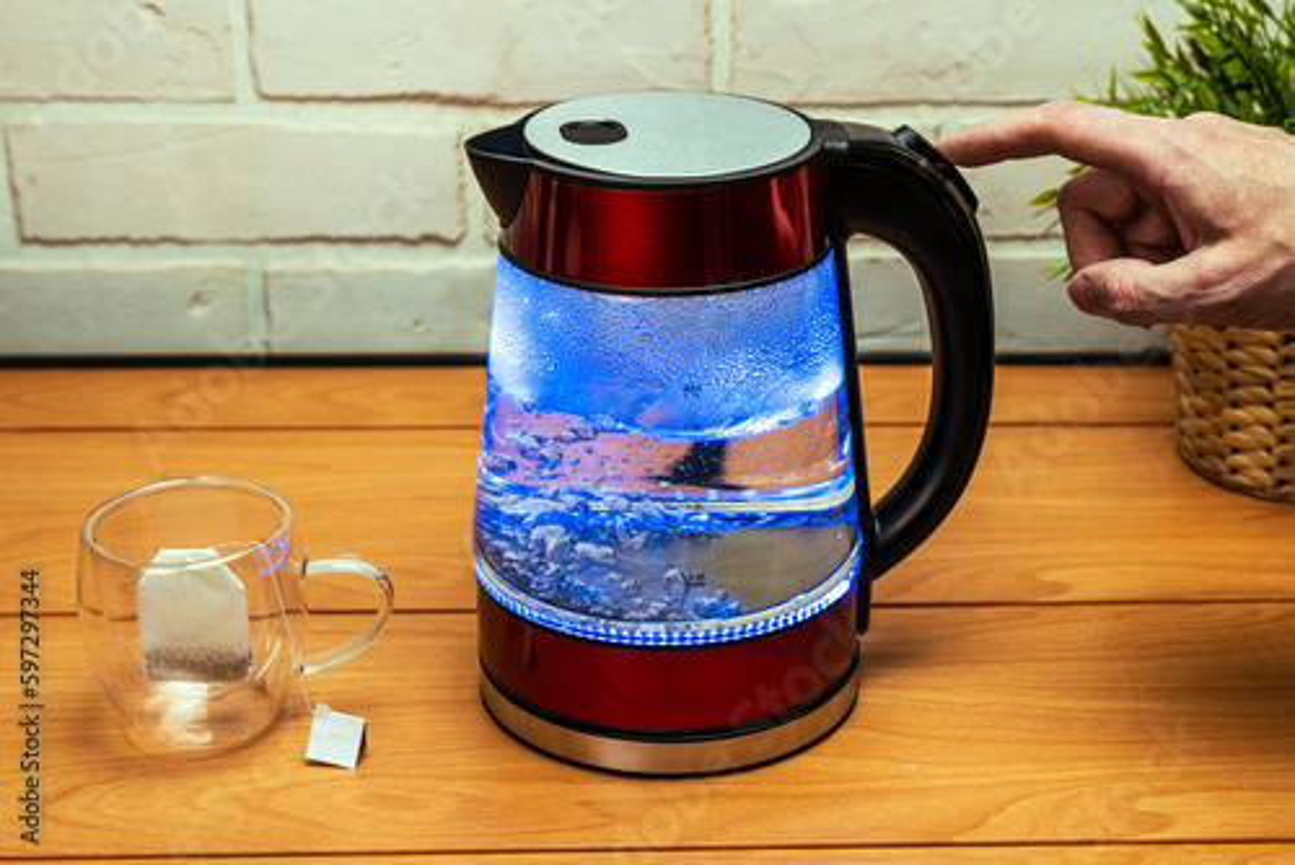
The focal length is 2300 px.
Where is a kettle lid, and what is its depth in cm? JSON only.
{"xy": [666, 135], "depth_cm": 80.1}
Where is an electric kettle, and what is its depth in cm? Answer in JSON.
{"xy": [700, 418], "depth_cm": 79.5}
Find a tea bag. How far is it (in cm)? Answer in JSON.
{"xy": [192, 620], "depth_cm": 82.6}
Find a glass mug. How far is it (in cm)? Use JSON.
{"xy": [203, 609], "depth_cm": 82.6}
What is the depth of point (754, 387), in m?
0.800
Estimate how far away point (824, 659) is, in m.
0.852
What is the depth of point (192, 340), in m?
1.157
